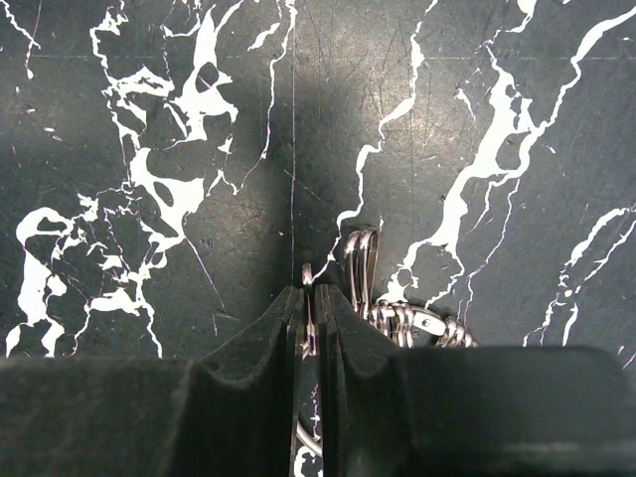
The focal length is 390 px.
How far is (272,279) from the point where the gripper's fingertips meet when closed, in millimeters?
10

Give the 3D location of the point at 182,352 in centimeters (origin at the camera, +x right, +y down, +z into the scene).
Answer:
(-5.6, 4.6, 16.1)

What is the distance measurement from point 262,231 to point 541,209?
102mm

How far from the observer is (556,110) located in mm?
131

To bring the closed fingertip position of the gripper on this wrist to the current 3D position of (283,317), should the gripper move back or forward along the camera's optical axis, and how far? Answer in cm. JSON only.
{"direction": "back", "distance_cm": 4.2}

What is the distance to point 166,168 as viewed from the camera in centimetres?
13.7

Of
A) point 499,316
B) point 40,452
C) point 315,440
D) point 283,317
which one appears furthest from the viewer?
point 315,440

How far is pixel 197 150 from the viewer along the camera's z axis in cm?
13.5

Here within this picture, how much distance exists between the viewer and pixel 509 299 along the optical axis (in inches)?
6.05

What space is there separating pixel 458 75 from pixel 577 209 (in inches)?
2.62

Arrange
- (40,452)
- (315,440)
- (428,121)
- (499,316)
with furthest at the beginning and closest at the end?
(315,440), (499,316), (428,121), (40,452)

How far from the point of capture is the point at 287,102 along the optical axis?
5.13 inches

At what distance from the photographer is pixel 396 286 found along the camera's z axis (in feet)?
0.50

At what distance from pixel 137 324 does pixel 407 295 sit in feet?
0.36

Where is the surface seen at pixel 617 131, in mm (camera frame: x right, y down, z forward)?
(103, -38, 133)

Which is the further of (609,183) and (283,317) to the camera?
(609,183)

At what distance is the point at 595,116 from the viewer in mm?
132

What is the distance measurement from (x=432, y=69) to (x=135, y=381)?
0.13 metres

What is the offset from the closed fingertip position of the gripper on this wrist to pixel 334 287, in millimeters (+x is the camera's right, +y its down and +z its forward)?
(14, 0, -6)

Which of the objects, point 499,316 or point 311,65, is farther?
point 499,316

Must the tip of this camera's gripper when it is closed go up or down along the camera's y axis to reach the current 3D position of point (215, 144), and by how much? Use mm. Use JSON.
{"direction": "up", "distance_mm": 50}

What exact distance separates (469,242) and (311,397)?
9.3 centimetres

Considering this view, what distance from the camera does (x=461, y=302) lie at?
6.06 inches

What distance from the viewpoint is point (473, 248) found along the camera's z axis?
14.7 cm

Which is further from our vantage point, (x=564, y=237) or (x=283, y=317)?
(x=564, y=237)

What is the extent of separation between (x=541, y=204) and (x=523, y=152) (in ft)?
0.07

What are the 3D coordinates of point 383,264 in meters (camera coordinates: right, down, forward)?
(0.024, 0.009, 0.149)
